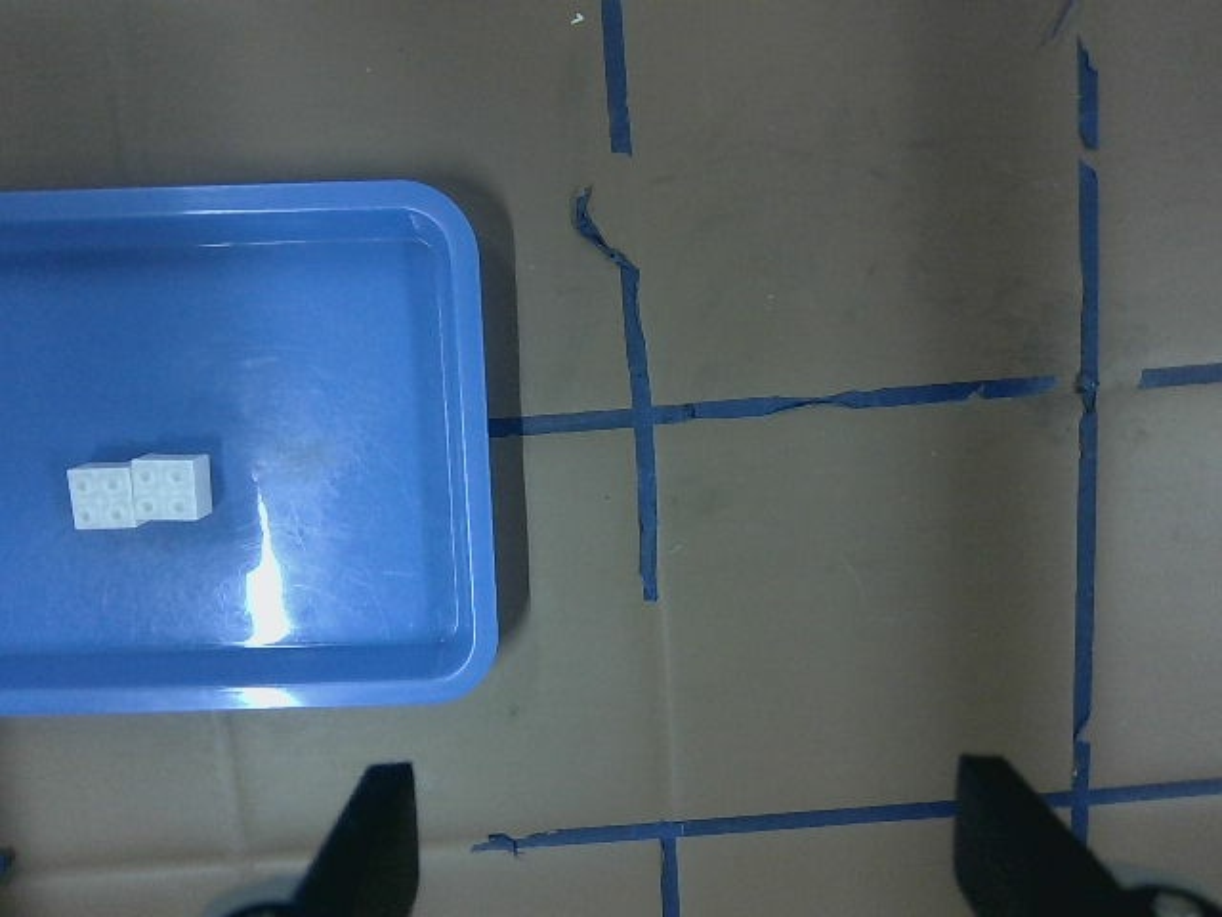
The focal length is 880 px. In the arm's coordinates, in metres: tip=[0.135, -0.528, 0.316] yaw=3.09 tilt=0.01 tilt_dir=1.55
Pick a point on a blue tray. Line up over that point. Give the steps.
Blue tray: at (287, 333)
Going straight down, the gripper lands at: (639, 504)
Gap right in the picture ≈ -0.183 m
Gap up in the picture ≈ 0.094 m
Picture right, in the arm's axes = (cos(yaw), sin(yaw)) = (cos(3.09), sin(3.09)) = (-0.999, 0.052)
Picture up, in the arm's axes = (-sin(yaw), cos(yaw)) = (-0.052, -0.999)
Move = gap right * picture right + gap up * picture up = -0.183 * (-0.999, 0.052) + 0.094 * (-0.052, -0.999) = (0.178, -0.103) m
Target = tip + move = (0.135, -0.528) + (0.178, -0.103) = (0.313, -0.631) m
Length of the move = sqrt(0.178^2 + (-0.103)^2) = 0.206 m
Lined up already (within 0.02 m)? 0.206 >= 0.02, so no
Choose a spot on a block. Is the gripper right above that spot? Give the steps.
Block: at (172, 486)
Going straight down, the gripper lands at: (639, 504)
Gap right in the picture ≈ -0.240 m
Gap up in the picture ≈ 0.017 m
Picture right, in the arm's axes = (cos(yaw), sin(yaw)) = (cos(3.09), sin(3.09)) = (-0.999, 0.052)
Picture up, in the arm's axes = (-sin(yaw), cos(yaw)) = (-0.052, -0.999)
Move = gap right * picture right + gap up * picture up = -0.240 * (-0.999, 0.052) + 0.017 * (-0.052, -0.999) = (0.239, -0.029) m
Target = tip + move = (0.135, -0.528) + (0.239, -0.029) = (0.374, -0.557) m
Length of the move = sqrt(0.239^2 + (-0.029)^2) = 0.241 m
Lined up (within 0.02 m)? 0.241 >= 0.02, so no
